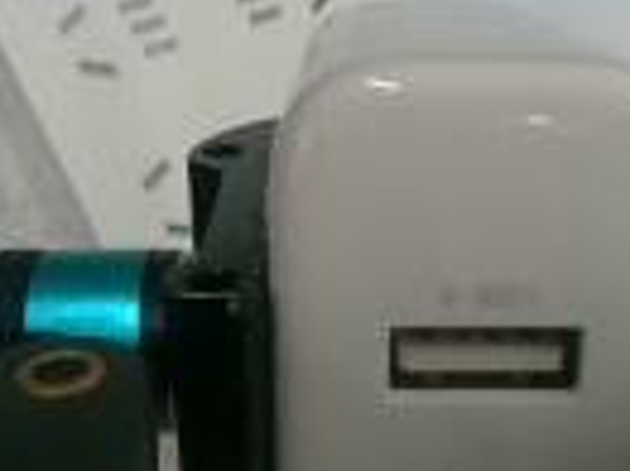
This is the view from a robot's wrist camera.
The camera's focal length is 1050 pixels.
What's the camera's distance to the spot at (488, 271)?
Looks like 8.3 centimetres.
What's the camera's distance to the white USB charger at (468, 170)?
Looks like 8.1 centimetres.
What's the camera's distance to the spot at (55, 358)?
Looks like 8.1 centimetres.
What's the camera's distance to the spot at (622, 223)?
Looks like 8.1 centimetres.
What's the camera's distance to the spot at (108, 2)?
Looks like 23.1 centimetres.
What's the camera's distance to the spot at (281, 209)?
Looks like 8.4 centimetres.
